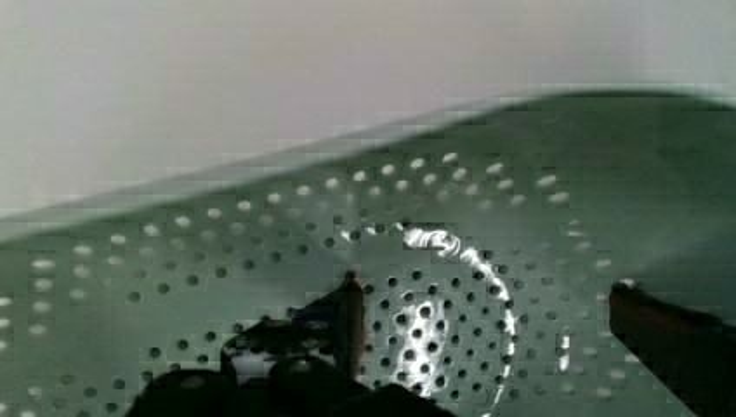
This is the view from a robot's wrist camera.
Prompt: Which is closer to the camera if you compare the spot at (122, 178) and the spot at (354, 393)?
Response: the spot at (354, 393)

Prompt: What's the straight distance from the spot at (198, 59) over to the spot at (311, 397)?
Response: 5.3 in

Prompt: What distance is the spot at (172, 153) from the camera at?
Response: 7.4 in

Prompt: Depth estimate for the spot at (311, 397), please.
Response: 3.7 in

Prompt: how far away is the spot at (198, 59) from the camera in this shot
Response: 7.3 in

Prompt: Estimate the camera's range to the spot at (172, 113).
Response: 7.4 in

